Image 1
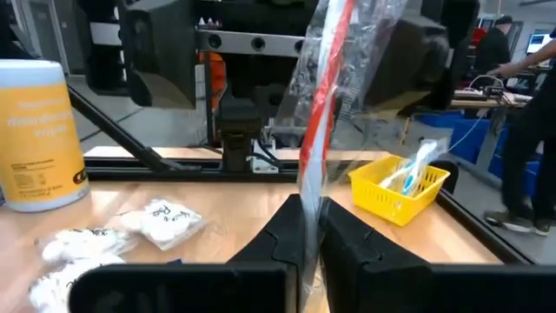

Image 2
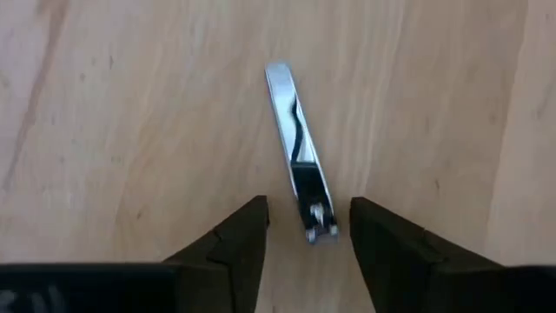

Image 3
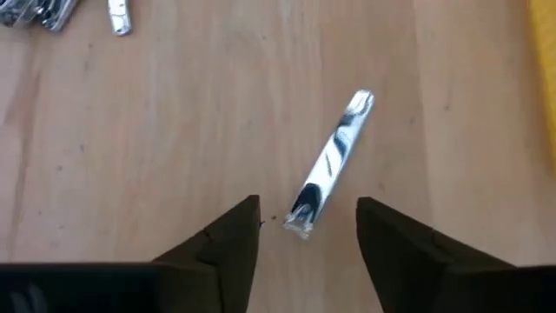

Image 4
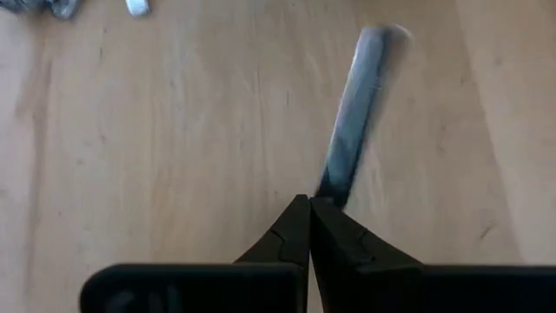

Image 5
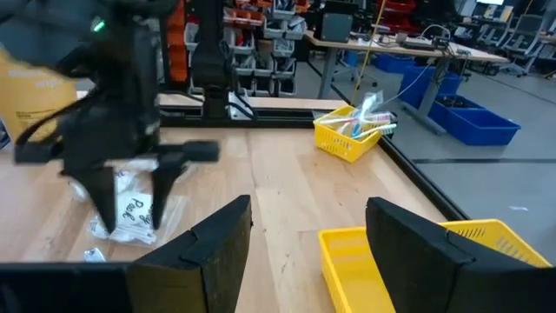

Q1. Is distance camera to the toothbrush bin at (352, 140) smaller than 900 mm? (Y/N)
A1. Y

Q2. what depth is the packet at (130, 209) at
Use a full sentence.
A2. From the lens, the packet at (130, 209) is about 366 mm away.

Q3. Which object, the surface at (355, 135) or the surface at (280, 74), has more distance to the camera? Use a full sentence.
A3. Of the surface at (355, 135) and the surface at (280, 74), the one with the larger depth is the surface at (280, 74).

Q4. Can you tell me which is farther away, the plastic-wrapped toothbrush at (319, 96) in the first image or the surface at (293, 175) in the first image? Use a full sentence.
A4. Seen from the camera, of the plastic-wrapped toothbrush at (319, 96) in the first image and the surface at (293, 175) in the first image the further one is the surface at (293, 175) in the first image.

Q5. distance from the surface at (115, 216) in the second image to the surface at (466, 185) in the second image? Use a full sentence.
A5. Between the surface at (115, 216) in the second image and the surface at (466, 185) in the second image, the distance is 125 mm.

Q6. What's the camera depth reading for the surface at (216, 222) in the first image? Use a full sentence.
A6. The surface at (216, 222) in the first image is at a depth of 419 mm.

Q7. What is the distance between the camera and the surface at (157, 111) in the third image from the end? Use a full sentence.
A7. The camera sees the surface at (157, 111) in the third image from the end at a depth of 140 mm.

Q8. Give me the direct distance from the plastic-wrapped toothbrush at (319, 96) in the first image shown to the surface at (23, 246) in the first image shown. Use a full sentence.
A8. The estimated distance from the surface at (23, 246) in the first image shown to the plastic-wrapped toothbrush at (319, 96) in the first image shown is 448 mm.

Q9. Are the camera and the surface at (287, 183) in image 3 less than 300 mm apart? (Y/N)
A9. Y

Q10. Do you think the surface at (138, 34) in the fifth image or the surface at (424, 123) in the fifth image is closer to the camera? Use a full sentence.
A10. Measured from the camera, the closer of the surface at (138, 34) in the fifth image and the surface at (424, 123) in the fifth image is the surface at (138, 34) in the fifth image.

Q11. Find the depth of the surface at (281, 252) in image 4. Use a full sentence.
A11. The range from the camera to the surface at (281, 252) in image 4 is 62 mm.

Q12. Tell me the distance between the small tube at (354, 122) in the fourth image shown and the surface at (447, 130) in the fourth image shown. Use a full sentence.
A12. Measured point to point, the small tube at (354, 122) in the fourth image shown and the surface at (447, 130) in the fourth image shown are 40 mm apart.

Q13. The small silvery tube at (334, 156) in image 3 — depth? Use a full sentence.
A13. The estimated depth of the small silvery tube at (334, 156) in image 3 from the camera is 132 mm.

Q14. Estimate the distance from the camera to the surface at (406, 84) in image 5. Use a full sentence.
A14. The depth at the surface at (406, 84) in image 5 is 3289 mm.

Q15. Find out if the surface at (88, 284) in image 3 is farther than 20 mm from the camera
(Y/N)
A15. Y

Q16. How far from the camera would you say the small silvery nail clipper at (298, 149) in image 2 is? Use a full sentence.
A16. The camera is separated from the small silvery nail clipper at (298, 149) in image 2 by 96 mm.

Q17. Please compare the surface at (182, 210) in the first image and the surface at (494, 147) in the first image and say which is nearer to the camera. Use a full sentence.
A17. The surface at (182, 210) in the first image and the surface at (494, 147) in the first image differ in depth, and the closer of them is the surface at (182, 210) in the first image.

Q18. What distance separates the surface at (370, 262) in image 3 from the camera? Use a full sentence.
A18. The distance from the camera to the surface at (370, 262) in image 3 is 92 mm.

